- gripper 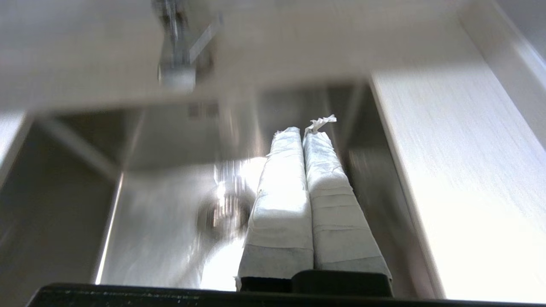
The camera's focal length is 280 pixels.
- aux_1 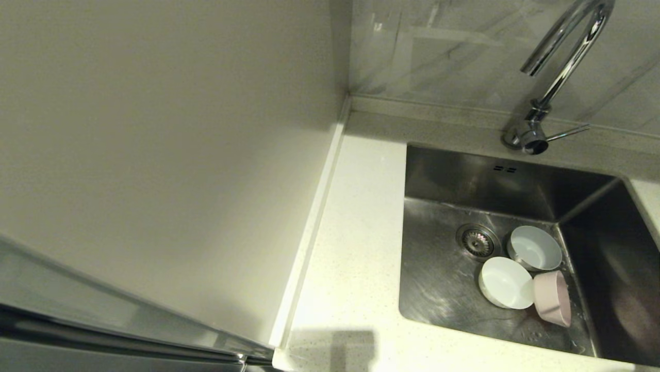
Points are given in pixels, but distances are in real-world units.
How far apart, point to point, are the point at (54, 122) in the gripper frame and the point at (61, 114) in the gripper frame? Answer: Around 2.1 cm.
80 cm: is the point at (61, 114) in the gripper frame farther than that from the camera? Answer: No.
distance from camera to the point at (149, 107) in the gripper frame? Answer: Around 42.6 cm.
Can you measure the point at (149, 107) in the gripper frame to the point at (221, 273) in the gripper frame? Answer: Around 30.2 cm.
